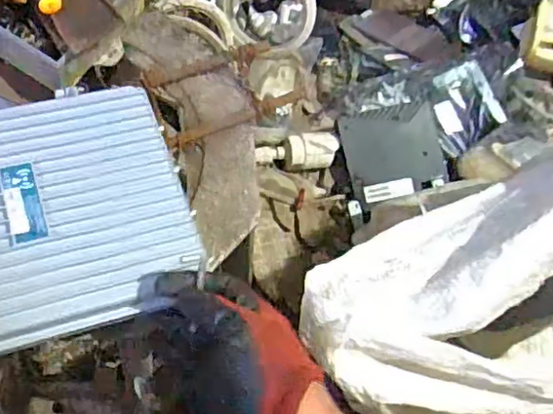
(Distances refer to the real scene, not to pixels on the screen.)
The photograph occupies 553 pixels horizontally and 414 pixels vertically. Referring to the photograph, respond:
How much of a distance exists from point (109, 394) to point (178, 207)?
44.5cm

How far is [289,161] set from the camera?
3.297ft

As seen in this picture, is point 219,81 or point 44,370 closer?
point 219,81

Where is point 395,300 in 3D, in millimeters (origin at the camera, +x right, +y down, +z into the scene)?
(90, 75, 524)

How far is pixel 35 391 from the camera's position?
805 millimetres

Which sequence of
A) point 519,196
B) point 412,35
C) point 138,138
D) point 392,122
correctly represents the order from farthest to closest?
point 412,35 → point 392,122 → point 519,196 → point 138,138

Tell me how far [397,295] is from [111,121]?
0.29 m

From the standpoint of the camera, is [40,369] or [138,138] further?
[40,369]

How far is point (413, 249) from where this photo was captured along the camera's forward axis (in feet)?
1.93

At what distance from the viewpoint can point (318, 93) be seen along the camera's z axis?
110.2cm

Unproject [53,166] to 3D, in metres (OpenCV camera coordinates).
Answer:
(-0.192, -0.035, 0.484)

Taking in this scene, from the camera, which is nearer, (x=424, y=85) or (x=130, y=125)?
(x=130, y=125)

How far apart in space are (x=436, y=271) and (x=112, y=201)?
0.944 ft

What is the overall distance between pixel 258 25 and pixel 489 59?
38.1 cm

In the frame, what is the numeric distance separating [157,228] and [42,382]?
452 mm

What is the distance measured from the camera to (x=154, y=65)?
0.65m

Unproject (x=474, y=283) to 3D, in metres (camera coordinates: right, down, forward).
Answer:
(0.149, 0.059, 0.526)

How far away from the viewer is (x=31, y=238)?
1.480 ft

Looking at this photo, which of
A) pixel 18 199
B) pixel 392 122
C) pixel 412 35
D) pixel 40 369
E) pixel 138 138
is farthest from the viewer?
pixel 412 35

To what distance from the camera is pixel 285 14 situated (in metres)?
1.11

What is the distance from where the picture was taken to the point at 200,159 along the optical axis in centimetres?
61.7

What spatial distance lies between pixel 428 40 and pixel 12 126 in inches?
35.24

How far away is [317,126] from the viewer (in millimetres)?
1058
